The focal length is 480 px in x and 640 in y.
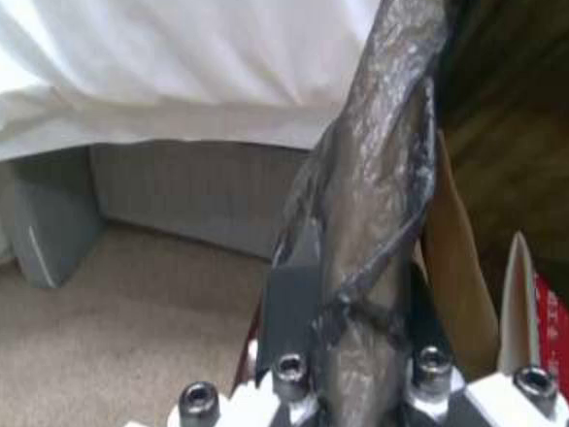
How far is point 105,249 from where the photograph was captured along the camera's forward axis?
28.24 inches

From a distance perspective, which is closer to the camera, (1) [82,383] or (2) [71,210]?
(1) [82,383]

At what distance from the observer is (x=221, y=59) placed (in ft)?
1.40

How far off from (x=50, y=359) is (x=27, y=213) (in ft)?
0.47

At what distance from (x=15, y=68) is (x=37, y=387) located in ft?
0.90

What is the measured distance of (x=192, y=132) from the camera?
49.4 cm

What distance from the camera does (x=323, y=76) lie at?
15.92 inches

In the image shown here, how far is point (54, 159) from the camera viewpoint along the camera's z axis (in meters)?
0.63

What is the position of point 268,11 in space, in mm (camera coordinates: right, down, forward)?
(-13, -124, 395)

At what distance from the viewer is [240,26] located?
407 millimetres

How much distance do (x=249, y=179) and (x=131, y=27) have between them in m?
0.23

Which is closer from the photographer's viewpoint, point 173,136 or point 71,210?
point 173,136

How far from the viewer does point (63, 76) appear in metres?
0.47

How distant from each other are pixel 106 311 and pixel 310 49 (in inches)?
15.87

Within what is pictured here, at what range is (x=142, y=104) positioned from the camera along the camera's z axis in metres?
0.47

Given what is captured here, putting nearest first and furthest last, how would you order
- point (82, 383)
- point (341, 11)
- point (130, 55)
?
1. point (341, 11)
2. point (130, 55)
3. point (82, 383)

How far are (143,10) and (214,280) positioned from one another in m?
0.32

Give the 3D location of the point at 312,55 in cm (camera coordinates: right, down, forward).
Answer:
(2.4, -9.8, 40.0)

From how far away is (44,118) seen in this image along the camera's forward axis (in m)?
0.51

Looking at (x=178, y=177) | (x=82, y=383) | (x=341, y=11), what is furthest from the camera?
(x=178, y=177)

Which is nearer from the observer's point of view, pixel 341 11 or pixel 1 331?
pixel 341 11

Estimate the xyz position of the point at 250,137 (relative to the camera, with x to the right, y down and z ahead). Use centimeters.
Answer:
(-3.4, -5.7, 47.8)

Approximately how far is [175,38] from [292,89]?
110mm
